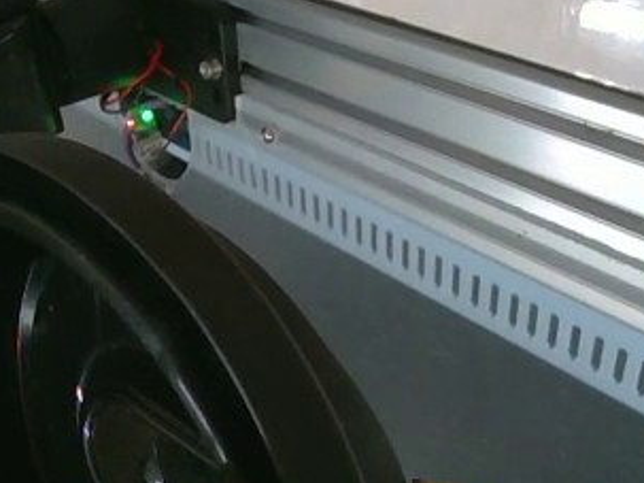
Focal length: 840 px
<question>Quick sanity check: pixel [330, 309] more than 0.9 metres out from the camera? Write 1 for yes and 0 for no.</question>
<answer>0</answer>
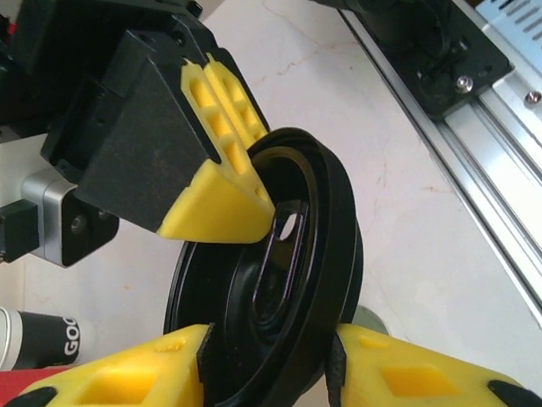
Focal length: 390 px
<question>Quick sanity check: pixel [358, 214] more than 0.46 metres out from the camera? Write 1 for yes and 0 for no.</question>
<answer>0</answer>
